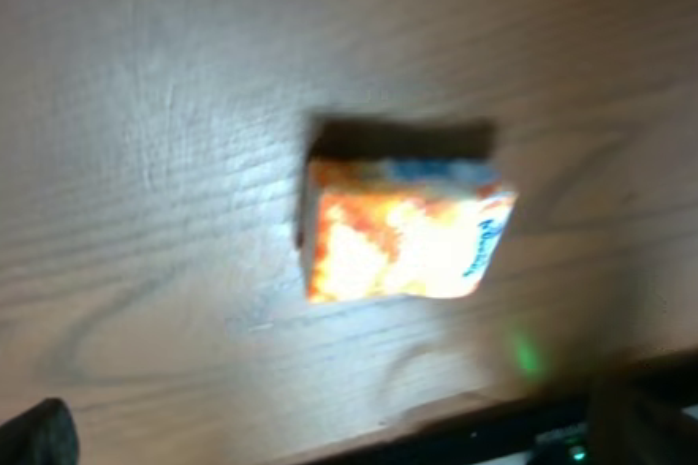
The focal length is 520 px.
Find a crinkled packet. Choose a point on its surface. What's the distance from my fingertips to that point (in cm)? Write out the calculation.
Where the fingertips would meet: pixel (318, 434), depth ≈ 9.5 cm
Crinkled packet: pixel (404, 217), depth ≈ 18.7 cm
Ahead = object depth - fingertip depth = 18.7 - 9.5 = 9.2 cm
Right of the fingertips ≈ 3.1 cm
Down from the fingertips ≈ -4.5 cm
Straight-line distance = √(ahead² + right² + down²) = √(9.2² + 3.1² + (-4.5)²) = 10.7 cm
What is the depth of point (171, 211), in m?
0.202
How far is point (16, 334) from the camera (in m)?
0.234
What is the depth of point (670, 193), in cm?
23.7
